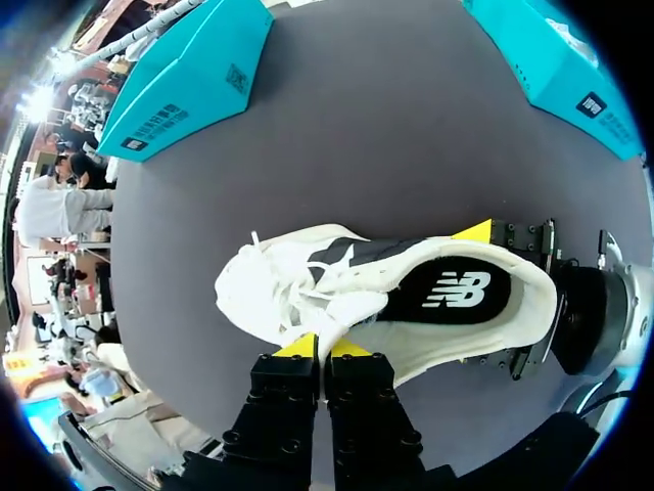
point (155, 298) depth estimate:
0.33 m
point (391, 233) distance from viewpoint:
0.20 m
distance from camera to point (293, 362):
0.08 m
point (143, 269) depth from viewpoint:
0.34 m
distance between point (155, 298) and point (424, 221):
0.47 m
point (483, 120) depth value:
0.16 m
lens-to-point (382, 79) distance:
0.20 m
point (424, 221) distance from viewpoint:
0.19 m
